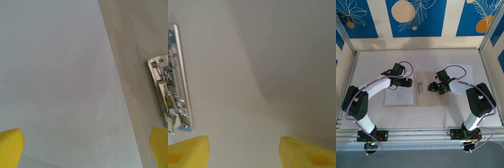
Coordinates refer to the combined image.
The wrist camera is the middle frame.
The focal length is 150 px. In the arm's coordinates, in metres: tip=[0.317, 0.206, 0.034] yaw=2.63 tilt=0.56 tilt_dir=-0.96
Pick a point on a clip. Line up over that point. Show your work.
Clip: at (169, 79)
Where the gripper would land: (260, 126)
Offset right in the picture ~ -0.103 m
Offset up in the picture ~ 0.029 m
Picture right, in the arm's axes = (cos(yaw), sin(yaw)) = (cos(2.63), sin(2.63)) = (-0.872, 0.490)
Picture up, in the arm's axes = (-sin(yaw), cos(yaw)) = (-0.490, -0.872)
Move = offset right * picture right + offset up * picture up = -0.103 * (-0.872, 0.490) + 0.029 * (-0.490, -0.872) = (0.076, -0.076) m
New position = tip + move = (0.317, 0.206) + (0.076, -0.076) = (0.393, 0.130) m
Length of the move = sqrt(0.076**2 + (-0.076)**2) = 0.107 m
Lined up already (within 0.02 m)? 0.107 >= 0.02, so no
